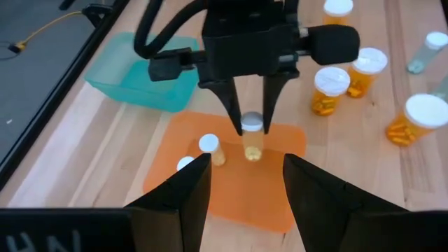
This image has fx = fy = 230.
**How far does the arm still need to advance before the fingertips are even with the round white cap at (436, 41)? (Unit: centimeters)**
Still 24.6 centimeters.

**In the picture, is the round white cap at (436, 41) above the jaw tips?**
Yes.

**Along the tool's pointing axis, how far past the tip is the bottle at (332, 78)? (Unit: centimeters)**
22.2 centimeters.

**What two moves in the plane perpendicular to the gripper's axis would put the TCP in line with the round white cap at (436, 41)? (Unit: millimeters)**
Shift 287 millimeters to the right and 62 millimeters up.

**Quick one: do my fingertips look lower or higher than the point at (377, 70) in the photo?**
The fingertips are lower in the photo.

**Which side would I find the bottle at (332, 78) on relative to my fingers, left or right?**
Right, judging by the image.

